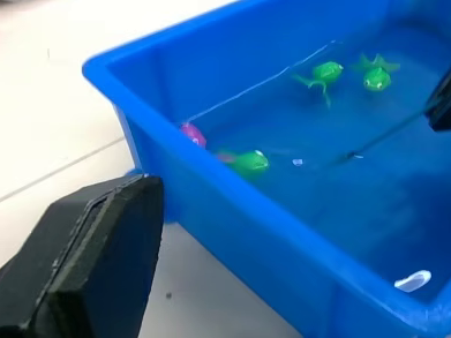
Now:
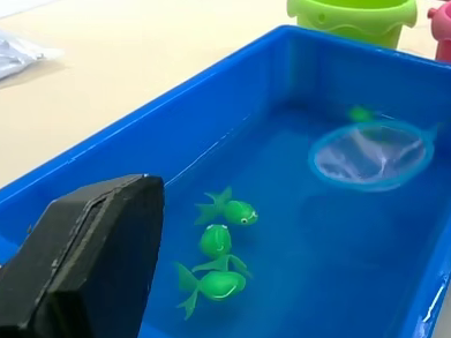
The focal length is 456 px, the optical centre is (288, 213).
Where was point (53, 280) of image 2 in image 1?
on the gripper
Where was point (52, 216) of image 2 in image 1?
on the gripper
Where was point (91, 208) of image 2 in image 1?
on the gripper
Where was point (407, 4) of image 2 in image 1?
out of view
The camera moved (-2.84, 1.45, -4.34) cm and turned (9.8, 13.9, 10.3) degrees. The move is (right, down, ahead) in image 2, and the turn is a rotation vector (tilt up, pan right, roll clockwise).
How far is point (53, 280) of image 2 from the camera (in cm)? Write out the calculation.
Match in image 1: it moves with the camera, so can't triangulate
Depth by eye ≈ 5.8 cm
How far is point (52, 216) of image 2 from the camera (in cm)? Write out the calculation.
Match in image 1: it moves with the camera, so can't triangulate
Depth by eye ≈ 6.9 cm
